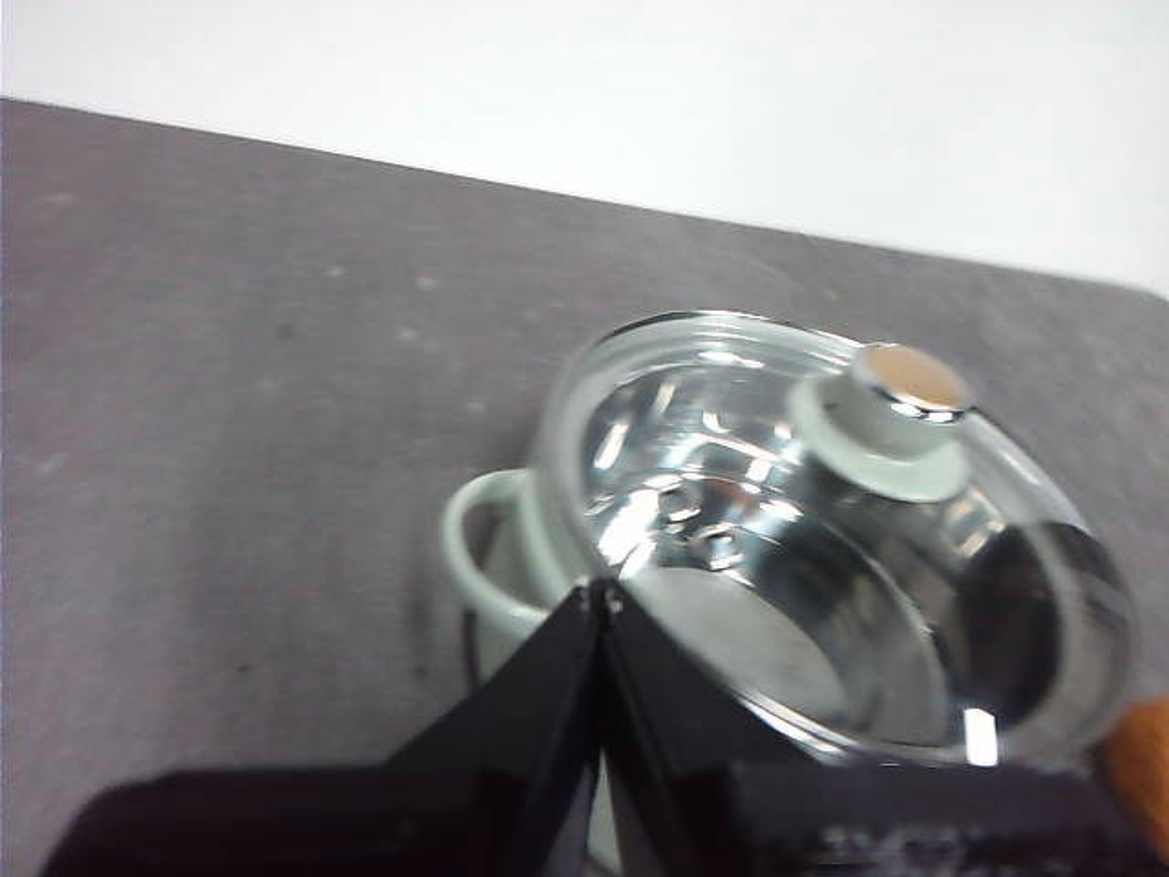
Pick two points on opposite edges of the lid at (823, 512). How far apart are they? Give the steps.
Real span ≈ 22.8 cm
Opposite edges: (619, 331), (1084, 745)
Apparent span = √((1084 − 619)² + (745 − 331)²) = 623 px
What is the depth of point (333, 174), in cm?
69.8
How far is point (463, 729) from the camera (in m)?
0.085
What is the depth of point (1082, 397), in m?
0.768
